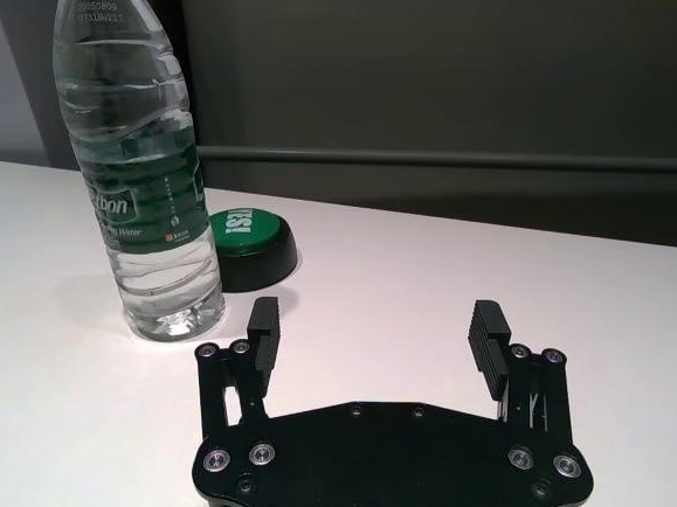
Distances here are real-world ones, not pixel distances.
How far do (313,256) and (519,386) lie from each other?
0.269m

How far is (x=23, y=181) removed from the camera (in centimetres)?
52.5

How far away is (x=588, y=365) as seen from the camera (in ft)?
0.897

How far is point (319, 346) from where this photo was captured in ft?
0.954

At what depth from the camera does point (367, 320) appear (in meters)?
0.312

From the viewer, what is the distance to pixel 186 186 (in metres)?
0.257

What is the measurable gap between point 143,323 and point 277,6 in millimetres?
688

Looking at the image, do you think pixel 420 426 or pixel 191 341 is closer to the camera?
pixel 420 426

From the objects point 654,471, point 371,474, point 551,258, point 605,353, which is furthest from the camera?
point 551,258

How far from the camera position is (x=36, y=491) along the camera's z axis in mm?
209

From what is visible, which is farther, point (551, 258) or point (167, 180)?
point (551, 258)

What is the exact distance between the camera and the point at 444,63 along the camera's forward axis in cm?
79.5

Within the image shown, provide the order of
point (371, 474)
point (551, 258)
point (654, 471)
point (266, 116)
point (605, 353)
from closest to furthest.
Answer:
1. point (371, 474)
2. point (654, 471)
3. point (605, 353)
4. point (551, 258)
5. point (266, 116)

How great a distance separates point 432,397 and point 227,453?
6.77 inches

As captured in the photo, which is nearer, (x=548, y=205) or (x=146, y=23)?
(x=146, y=23)

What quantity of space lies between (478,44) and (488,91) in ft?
0.263

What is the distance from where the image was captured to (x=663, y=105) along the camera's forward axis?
768mm

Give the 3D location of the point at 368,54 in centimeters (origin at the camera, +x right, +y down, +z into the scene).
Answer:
(5.4, -35.0, 80.8)

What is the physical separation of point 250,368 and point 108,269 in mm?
279

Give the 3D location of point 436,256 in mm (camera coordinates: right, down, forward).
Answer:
(82, 3, 385)

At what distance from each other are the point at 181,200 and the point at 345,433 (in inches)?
7.42

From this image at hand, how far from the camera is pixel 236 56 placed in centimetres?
84.8

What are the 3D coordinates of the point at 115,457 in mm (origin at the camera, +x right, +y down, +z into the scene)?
(-109, 99, 224)
